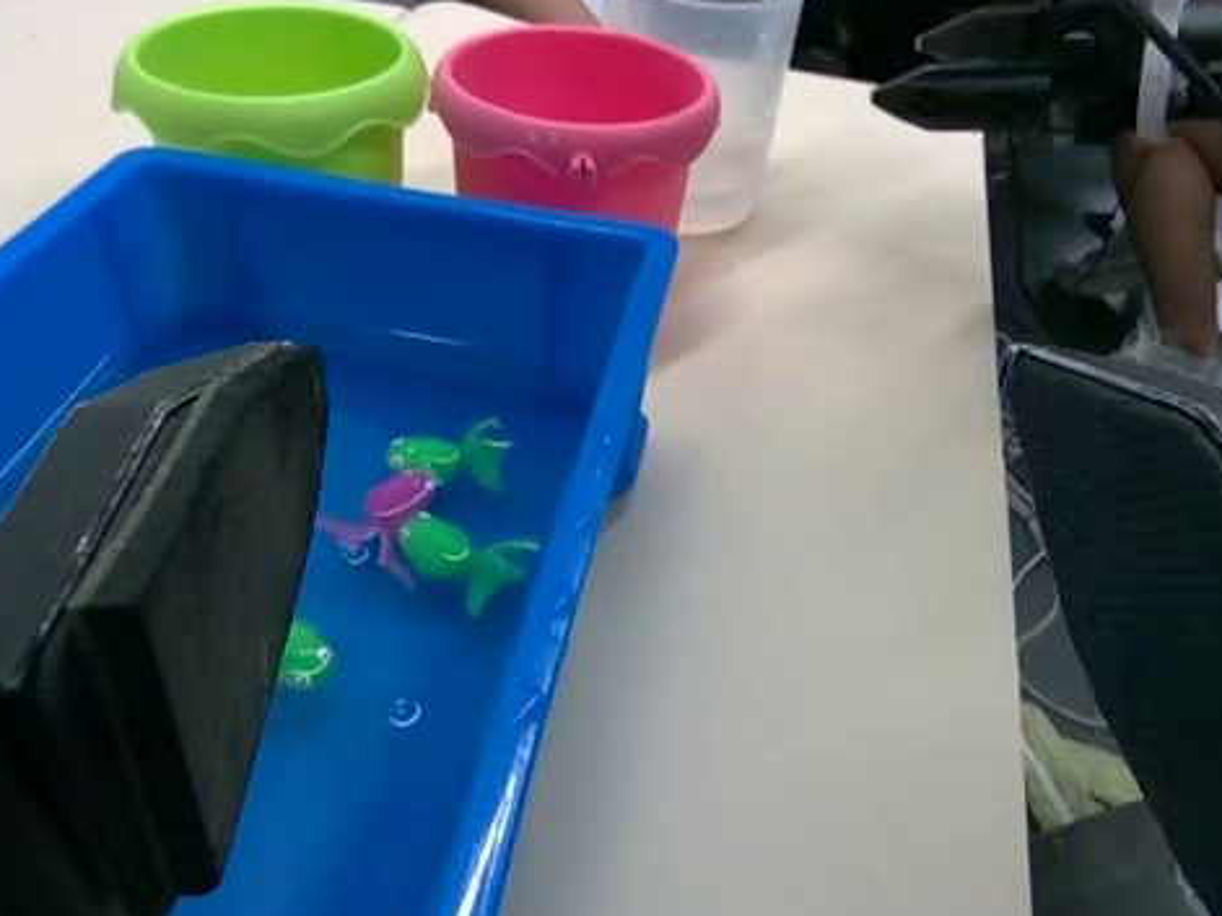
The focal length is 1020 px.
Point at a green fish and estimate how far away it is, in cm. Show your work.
Pixel: (437, 455)
Opposite edges: (403, 437), (502, 456)
Size in the image = √((502 - 403)² + (456 - 437)²) = 101 px
True size ≈ 3.3 cm
Distance from the camera = focal length × true size / size in the image = 1020 × 3.3 / 101 = 33.3 cm
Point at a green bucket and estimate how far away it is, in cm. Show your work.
Pixel: (328, 97)
Opposite edges: (123, 53), (422, 106)
Size in the image = √((422 - 123)² + (106 - 53)²) = 304 px
True size ≈ 11.1 cm
Distance from the camera = focal length × true size / size in the image = 1020 × 11.1 / 304 = 37.2 cm
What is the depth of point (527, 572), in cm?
29.5
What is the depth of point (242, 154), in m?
0.360
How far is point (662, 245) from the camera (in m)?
0.315
